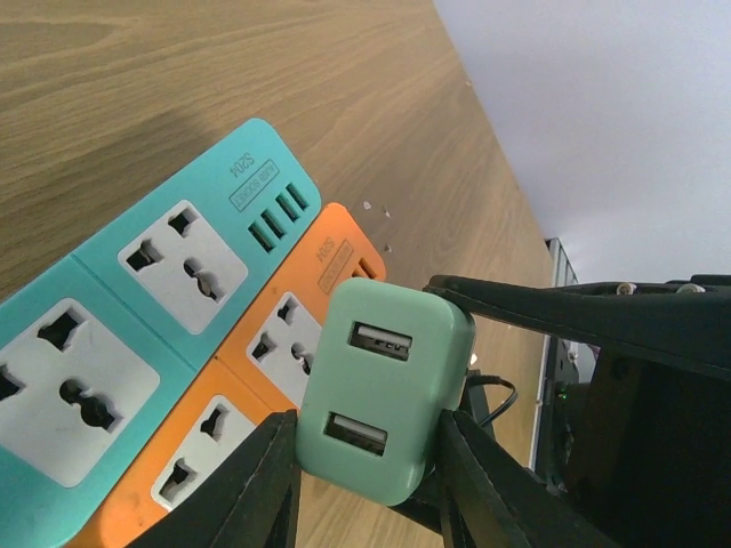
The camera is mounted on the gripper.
When the teal power strip near (107,337) and the plug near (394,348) are slid together sideways, which edge of the plug makes contact, left or right?

left

If the image were rotated a full 360 degrees, which side would the teal power strip near (107,337) be on, right or left?

left

With depth measured from the camera, does `depth(the orange power strip near (334,251)) < depth(the plug)` hold?

no

